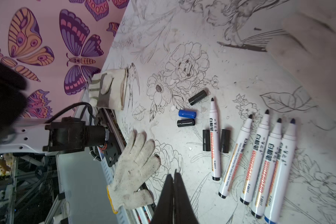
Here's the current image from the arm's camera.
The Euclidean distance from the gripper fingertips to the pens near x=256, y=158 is 0.140 metres.
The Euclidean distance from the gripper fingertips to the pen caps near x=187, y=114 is 0.158 metres.
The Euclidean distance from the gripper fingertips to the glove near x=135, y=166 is 0.270 metres.
